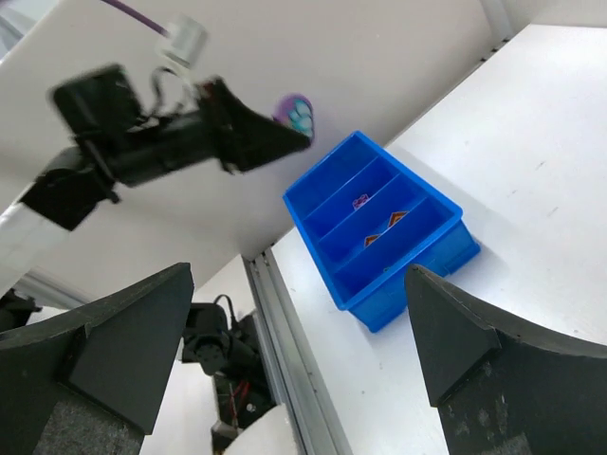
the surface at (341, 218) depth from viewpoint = 0.71 m
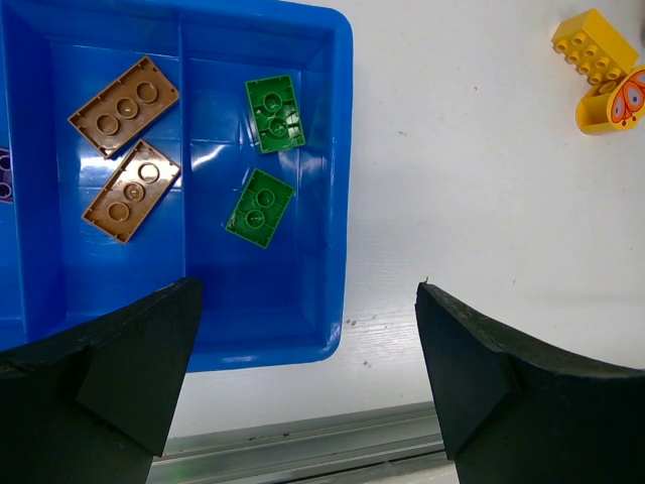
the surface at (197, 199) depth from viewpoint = 0.28 m
